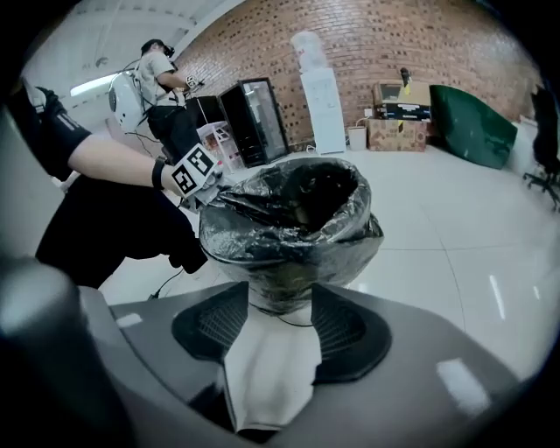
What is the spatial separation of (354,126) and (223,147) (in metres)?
1.766

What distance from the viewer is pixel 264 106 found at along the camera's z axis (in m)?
1.304

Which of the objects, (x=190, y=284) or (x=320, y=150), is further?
(x=320, y=150)

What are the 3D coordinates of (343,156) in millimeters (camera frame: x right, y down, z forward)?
(616, -624, 1136)

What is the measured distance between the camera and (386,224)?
17.10 inches

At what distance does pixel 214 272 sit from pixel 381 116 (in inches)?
77.79

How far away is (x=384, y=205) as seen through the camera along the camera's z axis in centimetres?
51.2

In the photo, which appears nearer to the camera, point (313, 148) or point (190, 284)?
point (190, 284)

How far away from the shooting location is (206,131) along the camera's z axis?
60.36 inches

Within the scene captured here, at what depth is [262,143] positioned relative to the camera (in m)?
1.507

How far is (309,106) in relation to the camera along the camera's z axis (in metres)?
1.026

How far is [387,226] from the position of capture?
0.427m

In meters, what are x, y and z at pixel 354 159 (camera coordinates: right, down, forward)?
(0.655, -0.532, 1.006)

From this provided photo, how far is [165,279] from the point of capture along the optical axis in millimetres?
530

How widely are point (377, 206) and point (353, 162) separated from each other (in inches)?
25.07

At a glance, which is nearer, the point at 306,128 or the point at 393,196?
the point at 393,196

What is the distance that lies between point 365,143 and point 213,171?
59.04 inches
